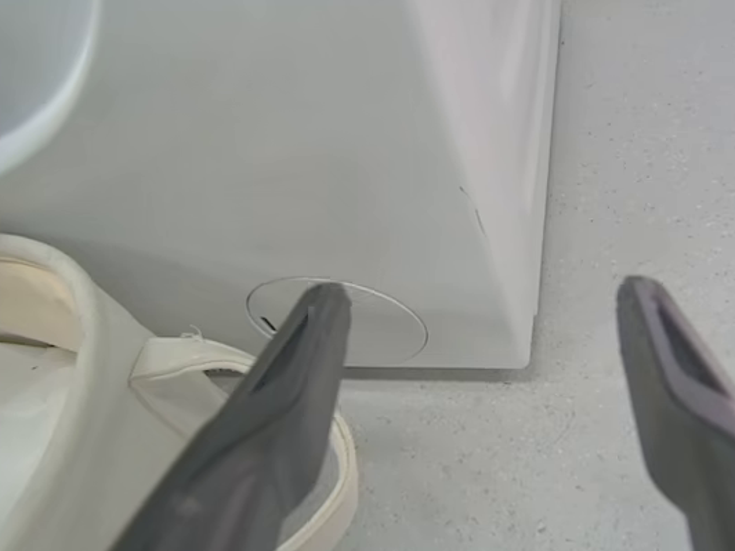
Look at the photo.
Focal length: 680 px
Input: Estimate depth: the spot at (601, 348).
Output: 459mm
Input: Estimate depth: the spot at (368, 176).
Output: 302mm
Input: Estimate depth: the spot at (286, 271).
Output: 388mm
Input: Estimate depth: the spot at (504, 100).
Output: 367mm
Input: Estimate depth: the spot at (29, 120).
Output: 344mm
